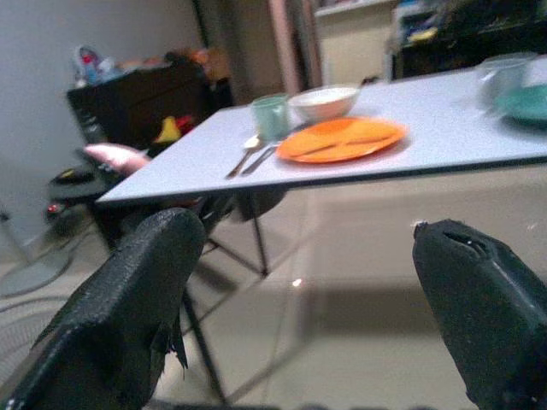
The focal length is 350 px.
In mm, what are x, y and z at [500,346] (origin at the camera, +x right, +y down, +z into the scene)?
(42, 27, 66)

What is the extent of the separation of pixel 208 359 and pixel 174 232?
34.54 inches

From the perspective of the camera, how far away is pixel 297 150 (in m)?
0.614

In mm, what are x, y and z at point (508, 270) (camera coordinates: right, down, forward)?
(46, 13, 68)

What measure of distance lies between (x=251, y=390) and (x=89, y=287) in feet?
3.361

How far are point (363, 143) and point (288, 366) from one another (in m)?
0.707

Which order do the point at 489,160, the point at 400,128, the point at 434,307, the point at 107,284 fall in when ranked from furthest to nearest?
the point at 400,128
the point at 489,160
the point at 434,307
the point at 107,284

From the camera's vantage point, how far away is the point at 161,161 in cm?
75.4

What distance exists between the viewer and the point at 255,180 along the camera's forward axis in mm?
550

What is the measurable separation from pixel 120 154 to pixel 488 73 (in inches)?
36.85

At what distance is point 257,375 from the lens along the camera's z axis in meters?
0.998

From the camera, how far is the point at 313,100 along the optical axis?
31.95 inches

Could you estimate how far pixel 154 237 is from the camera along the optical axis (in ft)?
0.255

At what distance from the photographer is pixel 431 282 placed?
90 millimetres

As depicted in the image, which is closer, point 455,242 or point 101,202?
point 455,242

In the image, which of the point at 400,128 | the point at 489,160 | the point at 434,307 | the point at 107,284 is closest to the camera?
the point at 107,284

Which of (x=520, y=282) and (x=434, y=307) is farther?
(x=434, y=307)

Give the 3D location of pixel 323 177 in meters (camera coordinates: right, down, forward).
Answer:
(0.069, -0.042, 0.514)

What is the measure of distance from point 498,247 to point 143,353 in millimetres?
77

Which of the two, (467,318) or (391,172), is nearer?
(467,318)

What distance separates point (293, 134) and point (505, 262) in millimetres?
681

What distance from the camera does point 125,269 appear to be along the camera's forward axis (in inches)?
2.64

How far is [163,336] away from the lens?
7.3cm
